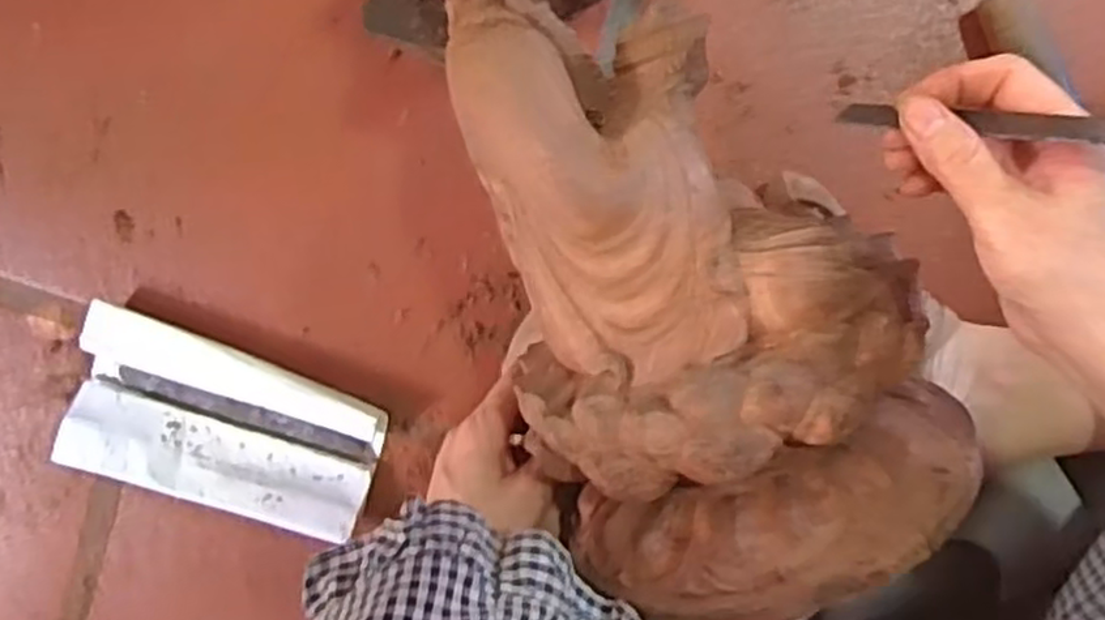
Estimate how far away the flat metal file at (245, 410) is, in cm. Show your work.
Edge pixels: (117, 376), (377, 456)
Actual size ≈ 19.1 cm
Size in the image = √((377 - 117)² + (456 - 376)²) = 272 px
Focal length ≈ 860 px
Distance = focal length · actual size / size in the image = 860 · 19.1 / 272 = 60.4 cm
